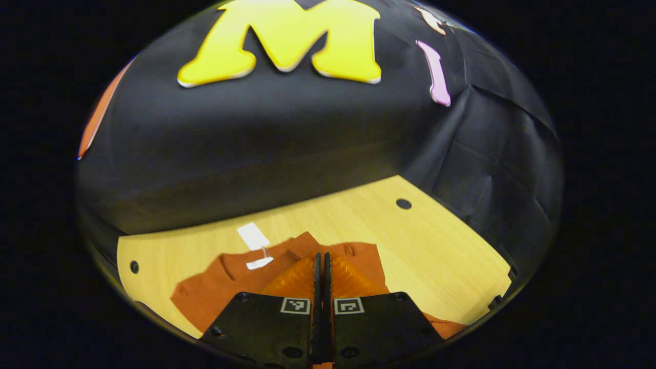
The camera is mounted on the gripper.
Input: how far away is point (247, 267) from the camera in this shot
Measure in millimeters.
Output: 241 mm.
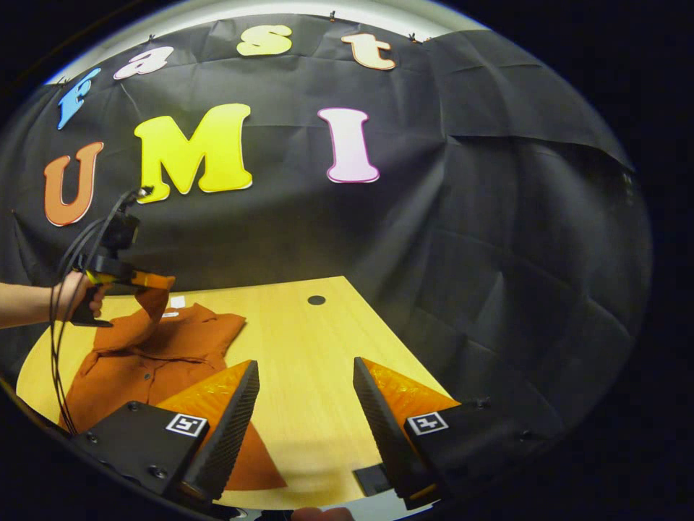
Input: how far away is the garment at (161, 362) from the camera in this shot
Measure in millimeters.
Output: 328 mm.
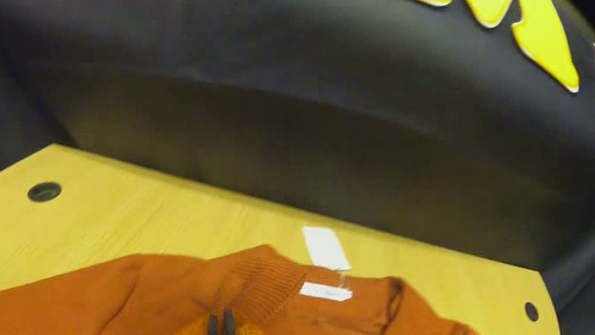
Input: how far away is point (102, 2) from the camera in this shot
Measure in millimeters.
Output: 246 mm.
